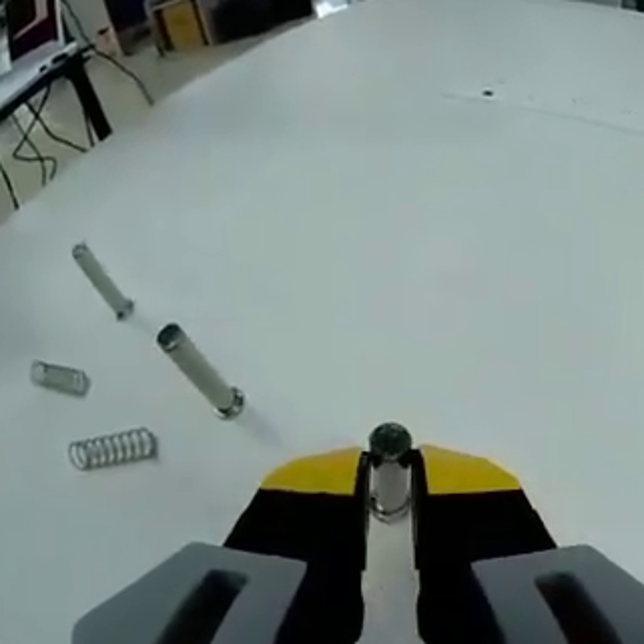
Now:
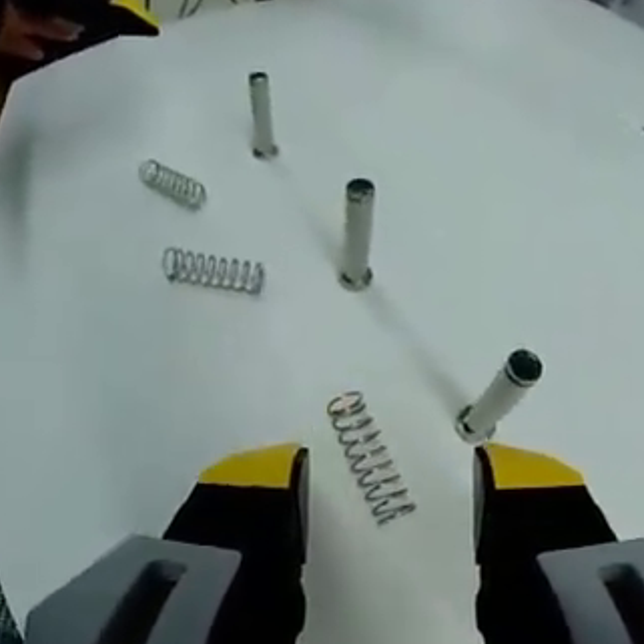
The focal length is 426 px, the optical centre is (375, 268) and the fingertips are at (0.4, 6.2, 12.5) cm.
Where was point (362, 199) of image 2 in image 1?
[178, 343]
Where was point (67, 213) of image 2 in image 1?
out of view
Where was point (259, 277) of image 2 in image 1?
[151, 440]
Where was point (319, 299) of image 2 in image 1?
[204, 440]
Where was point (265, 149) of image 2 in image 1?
[123, 308]
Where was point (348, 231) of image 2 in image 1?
[187, 374]
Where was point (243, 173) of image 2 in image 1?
[113, 340]
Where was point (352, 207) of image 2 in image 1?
[173, 355]
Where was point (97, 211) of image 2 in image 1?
[12, 427]
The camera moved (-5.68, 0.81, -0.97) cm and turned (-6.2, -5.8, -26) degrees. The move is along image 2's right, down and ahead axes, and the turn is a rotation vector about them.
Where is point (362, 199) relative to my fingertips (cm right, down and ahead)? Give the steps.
Same point in image 1: (178, 343)
Lens distortion: too large to triangulate
Estimated depth ≈ 16.2 cm
Right of the camera = (x - centre x) * depth / focal length = (362 - 375) * 16.2 / 426 = -0.5 cm
Down from the camera = (y - centre y) * depth / focal length = (199 - 268) * 16.2 / 426 = -2.6 cm
Offset = (right, down, depth) - fingertips = (-0.5, -2.6, 16.2) - (0.4, 6.2, 12.5) = (-0.9, -8.8, 3.7) cm
Between the fingers? no
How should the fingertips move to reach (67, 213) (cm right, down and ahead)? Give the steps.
Same point in image 1: out of view, so can't triangulate
Estimated depth ≈ 22.3 cm
Right of the camera ≈ -20.1 cm
Down from the camera ≈ -3.6 cm
Offset = (right, down, depth) - fingertips = (-20.1, -3.6, 22.3) - (0.4, 6.2, 12.5) = (-20.5, -9.8, 9.8) cm
Between the fingers? no
